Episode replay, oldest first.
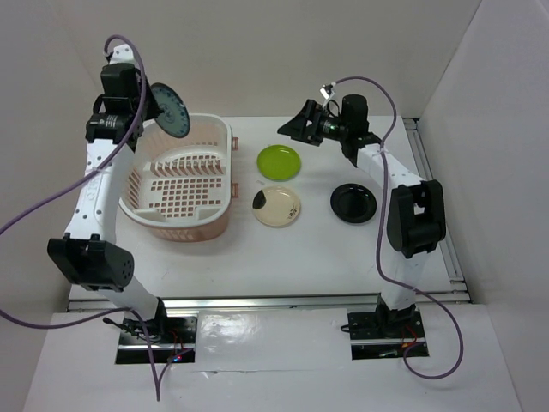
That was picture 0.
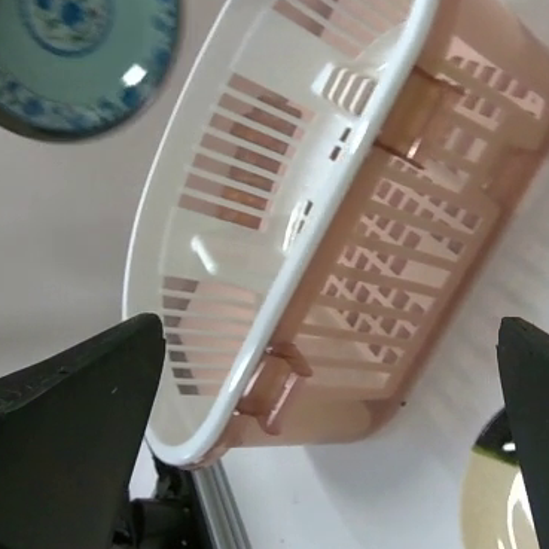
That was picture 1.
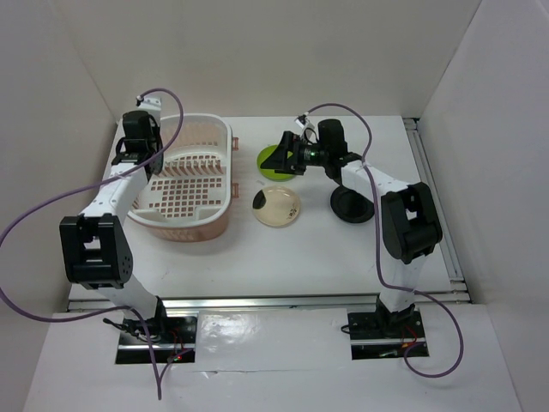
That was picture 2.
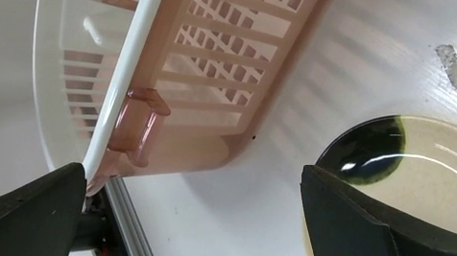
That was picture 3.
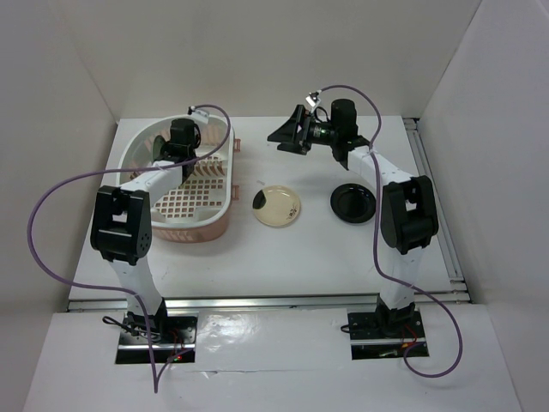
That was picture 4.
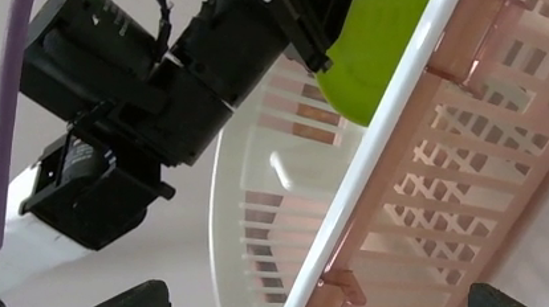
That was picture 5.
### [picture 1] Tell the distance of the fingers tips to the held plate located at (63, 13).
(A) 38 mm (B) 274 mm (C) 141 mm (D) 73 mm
B

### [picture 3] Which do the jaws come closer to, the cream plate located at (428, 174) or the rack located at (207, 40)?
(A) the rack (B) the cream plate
A

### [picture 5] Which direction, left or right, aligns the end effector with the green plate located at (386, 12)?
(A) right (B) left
A

